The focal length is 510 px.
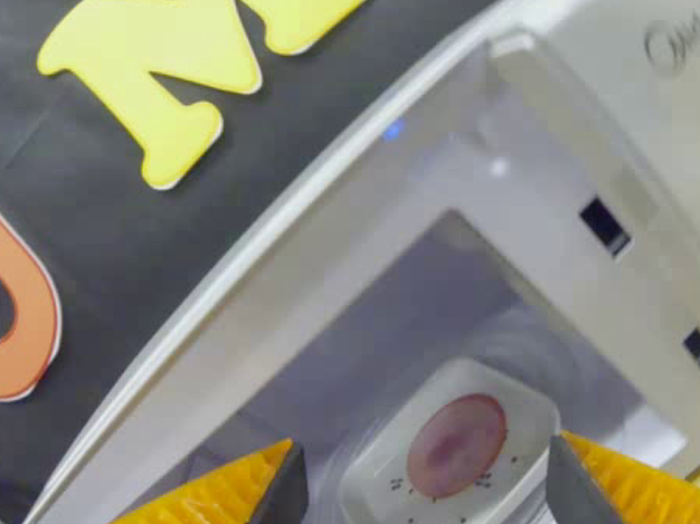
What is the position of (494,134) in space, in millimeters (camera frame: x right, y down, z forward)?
(40, -41, 131)

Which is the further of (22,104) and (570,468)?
(22,104)

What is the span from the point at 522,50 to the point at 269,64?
0.474 meters

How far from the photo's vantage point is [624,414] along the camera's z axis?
0.242 metres

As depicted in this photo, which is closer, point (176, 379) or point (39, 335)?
point (176, 379)

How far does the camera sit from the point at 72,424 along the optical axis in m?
0.616

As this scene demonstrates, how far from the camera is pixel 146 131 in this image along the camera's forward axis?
0.537 metres

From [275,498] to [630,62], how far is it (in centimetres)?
15.3

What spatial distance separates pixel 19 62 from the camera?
494 millimetres

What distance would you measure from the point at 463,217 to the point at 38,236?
60.2 cm

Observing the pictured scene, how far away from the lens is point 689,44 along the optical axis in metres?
0.097

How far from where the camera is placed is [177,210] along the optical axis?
1.830 ft

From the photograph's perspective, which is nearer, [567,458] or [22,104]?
[567,458]

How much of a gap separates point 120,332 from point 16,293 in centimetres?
17.0

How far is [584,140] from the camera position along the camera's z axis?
0.397 ft

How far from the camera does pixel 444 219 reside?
0.146 meters

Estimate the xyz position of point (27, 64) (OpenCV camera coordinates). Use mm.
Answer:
(-438, -288, 497)
